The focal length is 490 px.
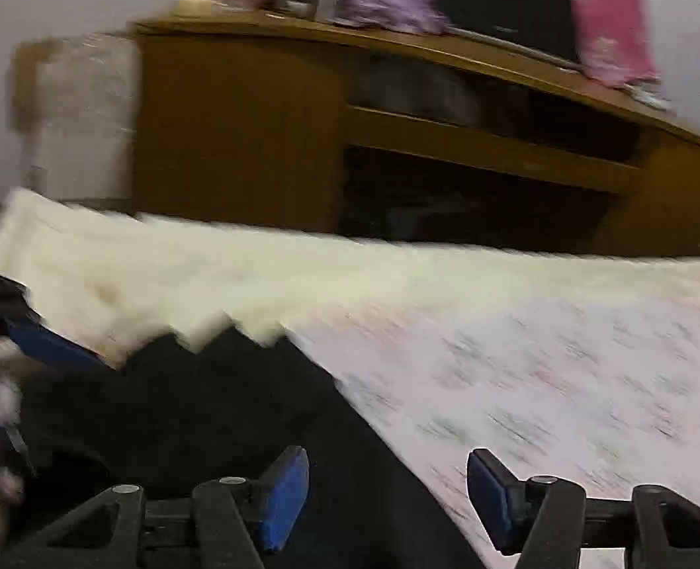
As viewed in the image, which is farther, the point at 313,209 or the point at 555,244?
the point at 555,244

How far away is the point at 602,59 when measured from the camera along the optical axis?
998 millimetres

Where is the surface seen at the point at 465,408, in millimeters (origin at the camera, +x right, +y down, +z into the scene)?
(81, 87, 334)

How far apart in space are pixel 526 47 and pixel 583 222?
42.9 centimetres

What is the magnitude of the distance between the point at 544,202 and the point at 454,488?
1.015 m

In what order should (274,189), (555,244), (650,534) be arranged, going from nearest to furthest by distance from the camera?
1. (650,534)
2. (274,189)
3. (555,244)

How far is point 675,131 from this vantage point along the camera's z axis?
0.807 meters

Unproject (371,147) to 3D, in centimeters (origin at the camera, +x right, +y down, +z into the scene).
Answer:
(3.4, -23.9, 83.7)

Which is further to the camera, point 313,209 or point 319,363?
point 313,209

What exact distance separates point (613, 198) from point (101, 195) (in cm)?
119.0

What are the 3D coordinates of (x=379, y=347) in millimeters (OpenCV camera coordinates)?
(22, 47, 365)

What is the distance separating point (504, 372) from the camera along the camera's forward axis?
0.367m

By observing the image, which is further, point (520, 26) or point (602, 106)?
point (520, 26)

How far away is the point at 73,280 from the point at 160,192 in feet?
1.748

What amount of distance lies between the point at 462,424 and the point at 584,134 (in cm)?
80.2

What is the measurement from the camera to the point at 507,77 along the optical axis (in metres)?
0.753

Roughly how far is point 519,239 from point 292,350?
40.43 inches

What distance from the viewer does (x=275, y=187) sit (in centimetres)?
82.7

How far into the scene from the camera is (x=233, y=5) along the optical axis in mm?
850

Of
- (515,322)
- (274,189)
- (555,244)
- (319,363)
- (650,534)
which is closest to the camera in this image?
(650,534)

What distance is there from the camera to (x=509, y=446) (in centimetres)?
31.0

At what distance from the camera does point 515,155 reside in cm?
81.7

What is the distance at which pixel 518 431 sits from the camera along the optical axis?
32.1cm
